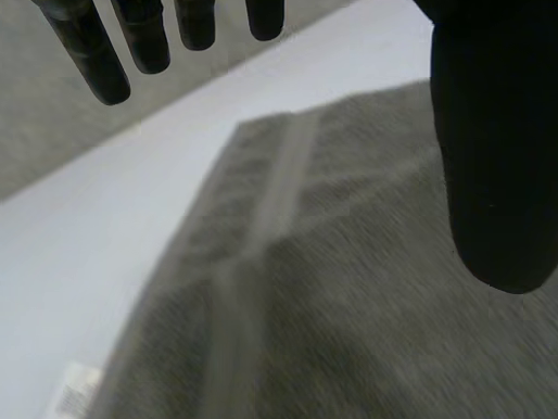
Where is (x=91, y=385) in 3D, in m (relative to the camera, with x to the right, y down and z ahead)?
(-0.114, 0.108, 0.260)

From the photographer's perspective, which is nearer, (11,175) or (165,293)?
(165,293)

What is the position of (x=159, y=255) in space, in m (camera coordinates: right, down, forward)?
(-0.096, 0.037, 0.342)

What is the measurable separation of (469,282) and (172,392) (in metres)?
0.170

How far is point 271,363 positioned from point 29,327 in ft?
0.722

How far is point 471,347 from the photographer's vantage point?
0.641 feet

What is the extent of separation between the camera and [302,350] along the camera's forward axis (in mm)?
223

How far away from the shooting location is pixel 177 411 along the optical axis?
0.734ft

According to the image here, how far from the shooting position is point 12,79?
1.876 feet

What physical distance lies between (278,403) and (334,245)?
0.102 m

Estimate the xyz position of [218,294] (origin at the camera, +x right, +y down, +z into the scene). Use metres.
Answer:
(-0.039, 0.055, 0.275)

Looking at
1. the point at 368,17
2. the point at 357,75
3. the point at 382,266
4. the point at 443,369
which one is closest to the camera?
the point at 443,369

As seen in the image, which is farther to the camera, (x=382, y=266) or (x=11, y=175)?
(x=11, y=175)

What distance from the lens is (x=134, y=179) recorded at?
489 mm

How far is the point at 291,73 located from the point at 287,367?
0.463 m

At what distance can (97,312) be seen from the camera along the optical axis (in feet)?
1.031

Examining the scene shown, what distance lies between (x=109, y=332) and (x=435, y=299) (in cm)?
21.3

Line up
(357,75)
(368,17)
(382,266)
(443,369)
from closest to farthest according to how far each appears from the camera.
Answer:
(443,369) → (382,266) → (357,75) → (368,17)

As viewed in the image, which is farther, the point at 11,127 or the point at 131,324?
the point at 11,127

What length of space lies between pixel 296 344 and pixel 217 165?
249 mm

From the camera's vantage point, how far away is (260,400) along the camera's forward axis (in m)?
0.211

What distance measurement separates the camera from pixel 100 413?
0.242 m

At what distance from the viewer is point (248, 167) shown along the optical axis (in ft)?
1.327
